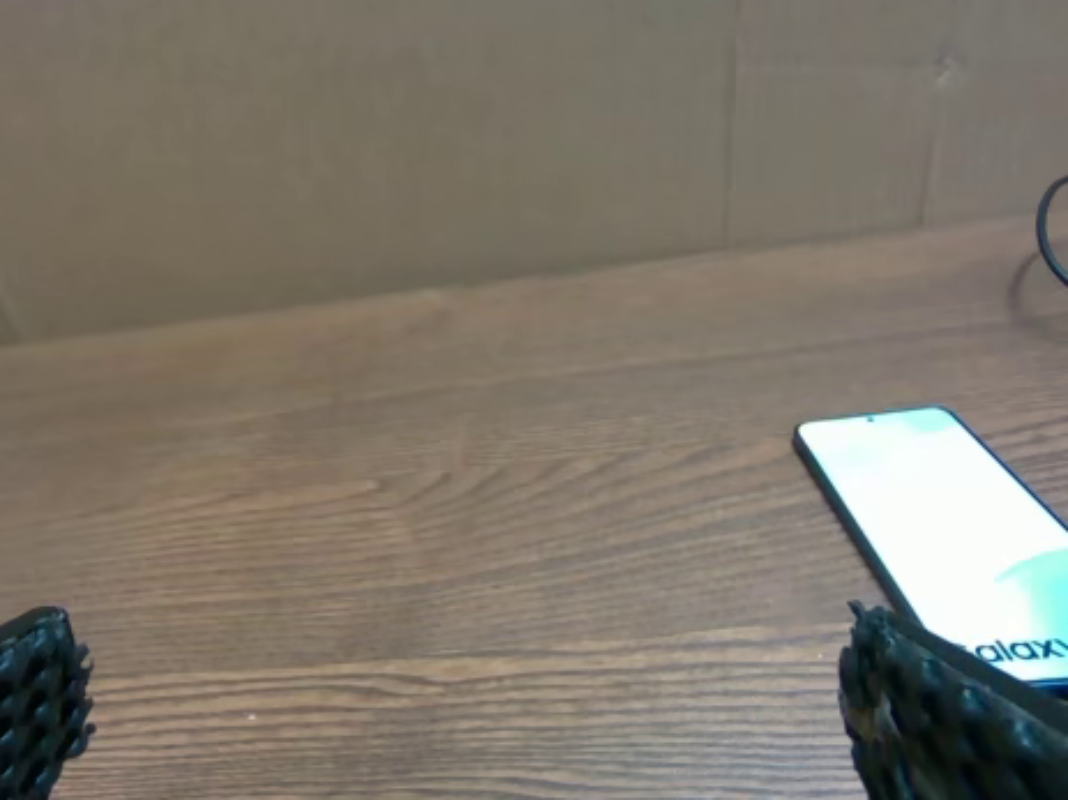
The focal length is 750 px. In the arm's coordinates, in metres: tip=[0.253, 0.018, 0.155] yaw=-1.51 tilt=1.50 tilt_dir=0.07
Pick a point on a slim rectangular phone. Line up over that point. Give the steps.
Slim rectangular phone: pixel (986, 570)
Going straight down, the gripper lands: below the picture
Error right in the picture ≈ 0.188 m
Error up in the picture ≈ 0.144 m
Picture right, in the arm's axes = (cos(yaw), sin(yaw)) = (cos(-1.51), sin(-1.51)) = (0.061, -0.998)
Picture up, in the arm's axes = (-sin(yaw), cos(yaw)) = (0.998, 0.061)
Move = error right × picture right + error up × picture up = 0.188 × (0.061, -0.998) + 0.144 × (0.998, 0.061) = (0.155, -0.179) m
New position = tip + move = (0.253, 0.018) + (0.155, -0.179) = (0.408, -0.161) m
Distance to move = √(0.155² + (-0.179)²) = 0.237 m
Lined up to begin with (within 0.02 m)? 0.237 ≥ 0.02, so no
